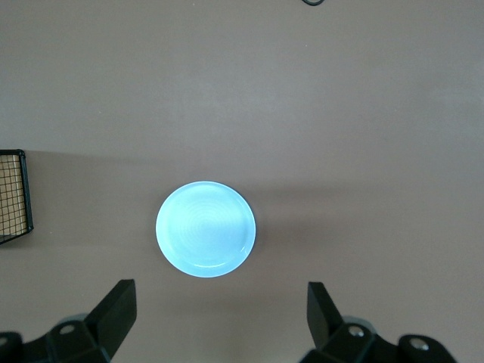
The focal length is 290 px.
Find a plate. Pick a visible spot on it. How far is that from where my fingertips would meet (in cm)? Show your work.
Where the fingertips would meet: pixel (224, 289), depth ≈ 16.4 cm
Plate: pixel (206, 222), depth ≈ 56.1 cm
Ahead = object depth - fingertip depth = 56.1 - 16.4 = 39.7 cm
Right of the fingertips ≈ -6.2 cm
Down from the fingertips ≈ 1.7 cm
Distance = √(ahead² + right² + down²) = √(39.7² + (-6.2)² + 1.7²) = 40.2 cm
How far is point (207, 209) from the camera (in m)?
0.557
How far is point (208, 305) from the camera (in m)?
0.587
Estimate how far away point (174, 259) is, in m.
0.561
